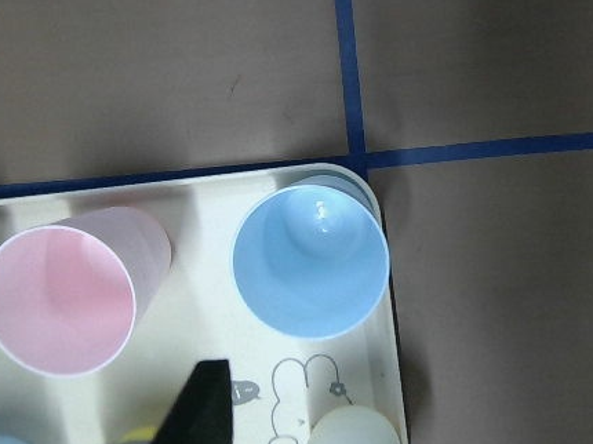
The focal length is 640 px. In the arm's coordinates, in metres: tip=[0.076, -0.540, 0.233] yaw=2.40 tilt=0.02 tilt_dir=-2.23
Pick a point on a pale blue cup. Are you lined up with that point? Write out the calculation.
Pale blue cup: at (310, 247)
Spot straight below the gripper: (407, 203)
Gap right in the picture ≈ -0.058 m
Gap up in the picture ≈ -0.026 m
Picture right, in the arm's axes = (cos(yaw), sin(yaw)) = (cos(2.40), sin(2.40)) = (-0.737, 0.675)
Picture up, in the arm's axes = (-sin(yaw), cos(yaw)) = (-0.675, -0.737)
Move = gap right × picture right + gap up × picture up = -0.058 × (-0.737, 0.675) + (-0.026) × (-0.675, -0.737) = (0.060, -0.020) m
Goal = tip + move = (0.076, -0.540) + (0.060, -0.020) = (0.136, -0.560) m
Length of the move = √(0.060² + (-0.020)²) = 0.063 m
Lined up (within 0.02 m)? 0.063 ≥ 0.02, so no
